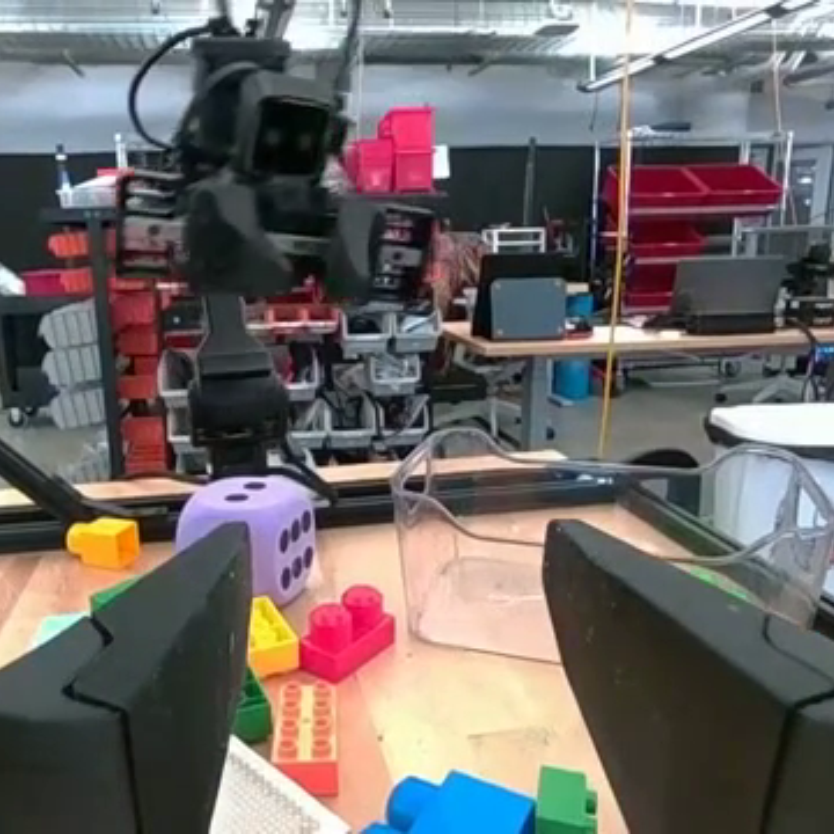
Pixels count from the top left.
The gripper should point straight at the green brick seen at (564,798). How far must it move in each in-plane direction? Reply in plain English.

88mm to the right and 199mm down should do it.

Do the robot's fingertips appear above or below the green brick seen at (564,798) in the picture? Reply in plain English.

The robot's fingertips appear above the green brick seen at (564,798) in the picture.

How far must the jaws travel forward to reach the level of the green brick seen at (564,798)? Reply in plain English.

Roughly 137mm ahead of the tips.

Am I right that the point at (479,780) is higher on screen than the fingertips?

No.

